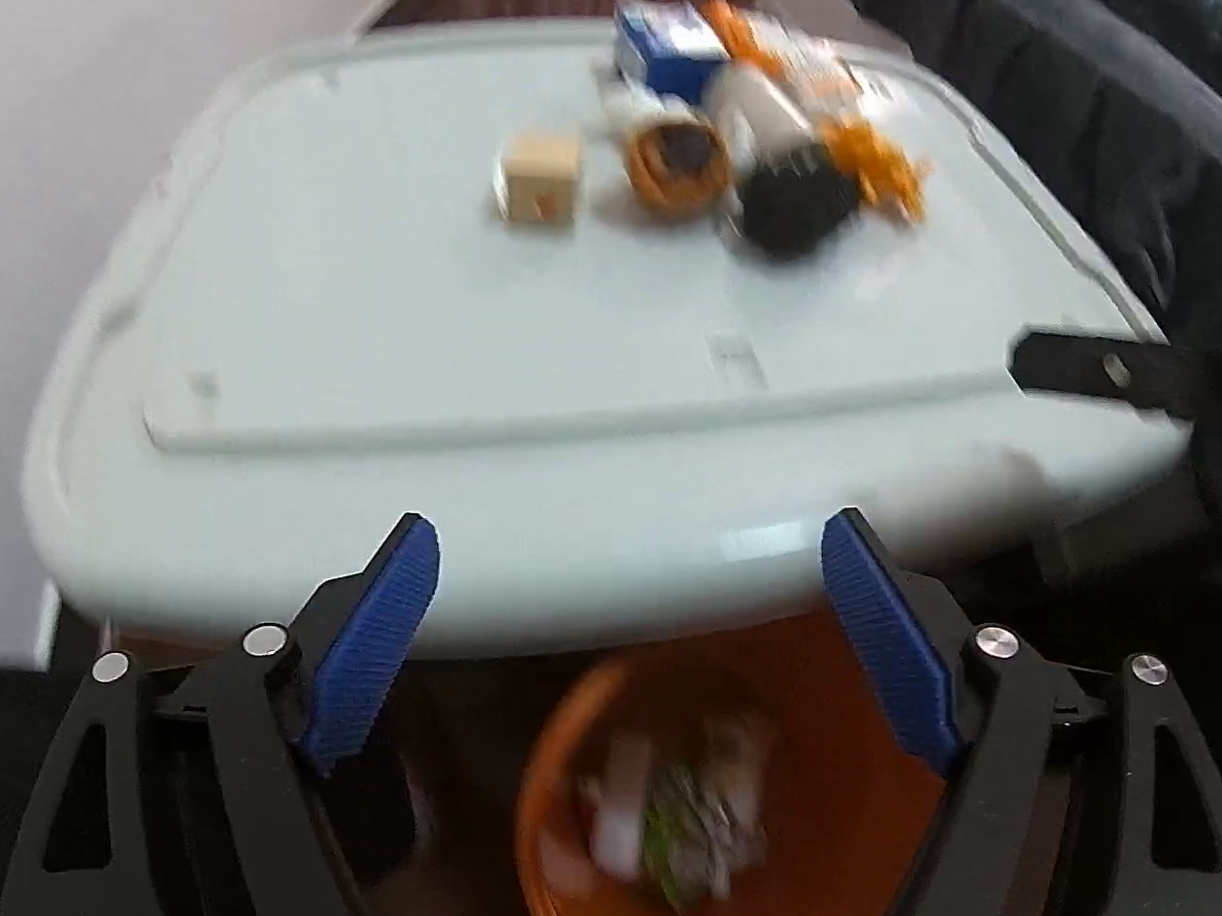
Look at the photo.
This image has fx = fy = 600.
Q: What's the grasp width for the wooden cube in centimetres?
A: 4.2
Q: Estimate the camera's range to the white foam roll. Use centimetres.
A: 35.6
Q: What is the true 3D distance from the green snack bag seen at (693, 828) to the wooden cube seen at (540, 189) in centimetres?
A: 44.7
